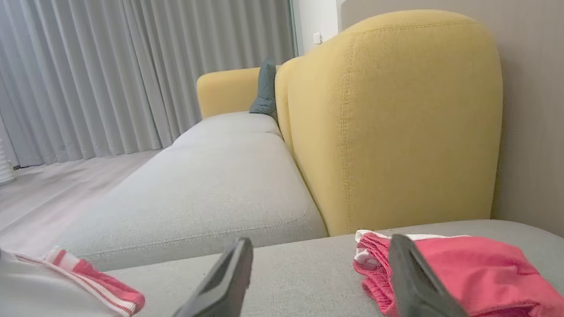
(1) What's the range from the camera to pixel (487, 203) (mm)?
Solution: roughly 597 mm
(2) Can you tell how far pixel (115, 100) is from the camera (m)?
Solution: roughly 3.757 m
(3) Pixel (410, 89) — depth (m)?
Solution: roughly 0.542 m
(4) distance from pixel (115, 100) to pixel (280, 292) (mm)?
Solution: roughly 3872 mm
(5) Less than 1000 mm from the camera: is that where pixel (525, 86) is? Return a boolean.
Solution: true
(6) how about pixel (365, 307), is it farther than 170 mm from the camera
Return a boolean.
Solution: true
